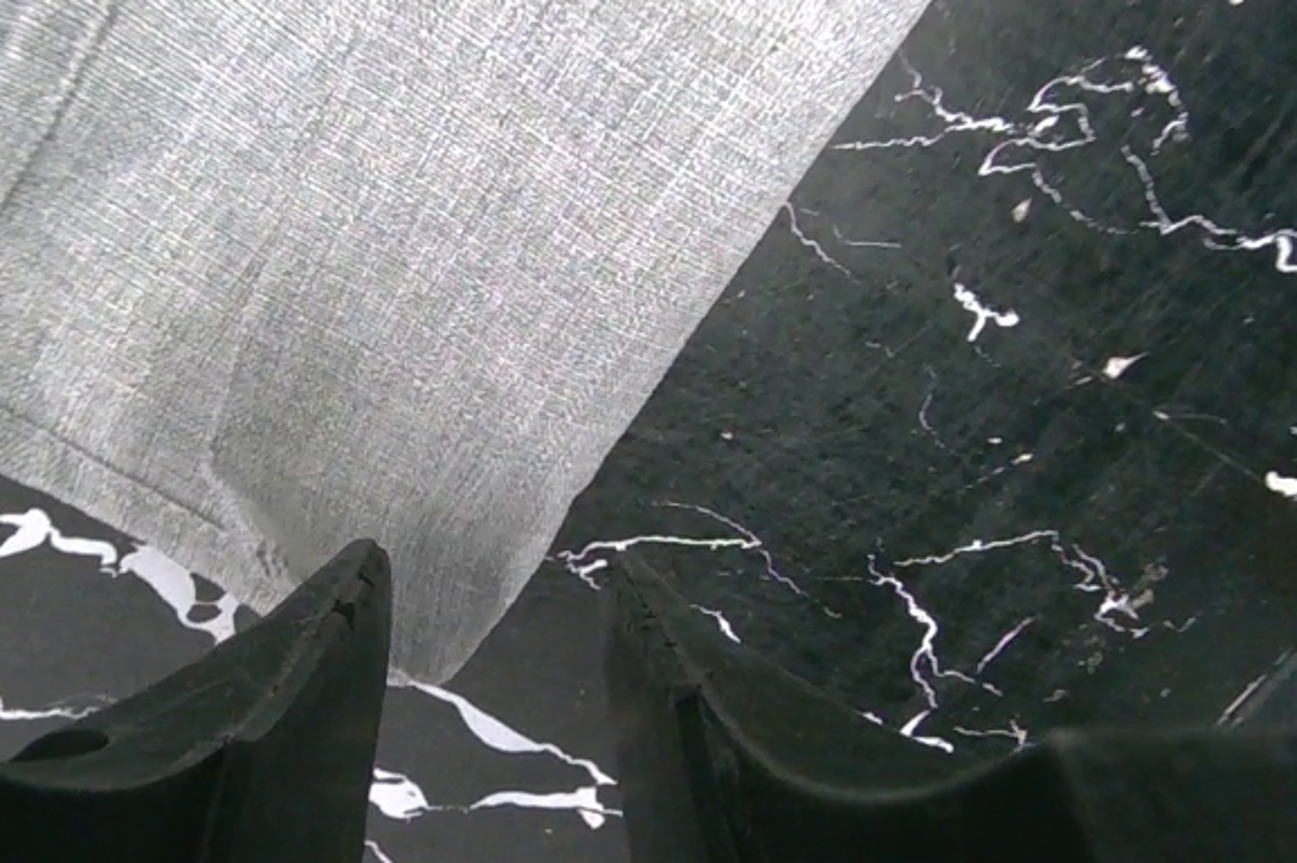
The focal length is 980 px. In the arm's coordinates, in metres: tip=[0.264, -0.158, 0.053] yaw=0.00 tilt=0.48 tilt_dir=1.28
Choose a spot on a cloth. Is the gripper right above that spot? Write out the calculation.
Cloth: at (241, 203)
Spot straight below the gripper: (470, 483)
Gap right in the image: about -0.035 m
Gap up in the image: about 0.049 m
Image right, in the arm's axes = (cos(yaw), sin(yaw)) = (cos(0.00), sin(0.00)) = (1.000, 0.000)
Image up, in the arm's axes = (-sin(yaw), cos(yaw)) = (0.000, 1.000)
Move = gap right * image right + gap up * image up = -0.035 * (1.000, 0.000) + 0.049 * (0.000, 1.000) = (-0.035, 0.049) m
Goal = tip + move = (0.264, -0.158) + (-0.035, 0.049) = (0.229, -0.109) m
Length of the move = sqrt((-0.035)^2 + 0.049^2) = 0.060 m
Lined up (within 0.02 m)? 0.060 >= 0.02, so no
